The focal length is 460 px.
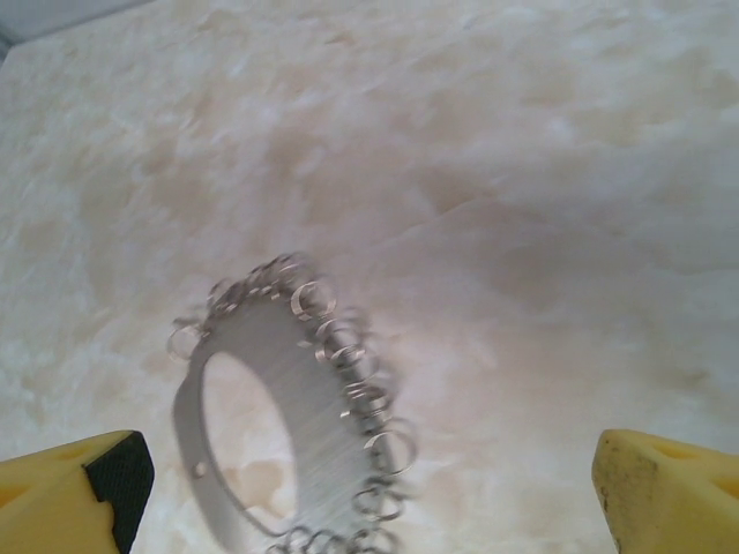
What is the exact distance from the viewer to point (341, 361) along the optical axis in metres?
0.252

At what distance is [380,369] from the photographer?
0.795 ft

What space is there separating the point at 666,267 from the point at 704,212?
0.101ft

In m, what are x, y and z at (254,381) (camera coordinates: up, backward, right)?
(-0.059, -0.271, -0.069)

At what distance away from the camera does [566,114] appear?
0.814ft

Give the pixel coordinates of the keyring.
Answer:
[295,404]

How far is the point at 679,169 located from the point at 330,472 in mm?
229

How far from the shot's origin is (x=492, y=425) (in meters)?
0.212

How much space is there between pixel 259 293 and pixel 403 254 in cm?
9.8

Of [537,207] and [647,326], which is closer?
[647,326]

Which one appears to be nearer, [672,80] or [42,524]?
[42,524]

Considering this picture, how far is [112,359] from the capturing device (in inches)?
12.75

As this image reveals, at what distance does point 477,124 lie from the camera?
26.9cm

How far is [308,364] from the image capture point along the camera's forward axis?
0.853 feet

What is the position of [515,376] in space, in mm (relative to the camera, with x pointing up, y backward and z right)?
(-45, -215, 69)

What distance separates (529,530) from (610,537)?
3.1 cm

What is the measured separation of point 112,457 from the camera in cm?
8.2

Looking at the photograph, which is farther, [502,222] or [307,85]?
[307,85]
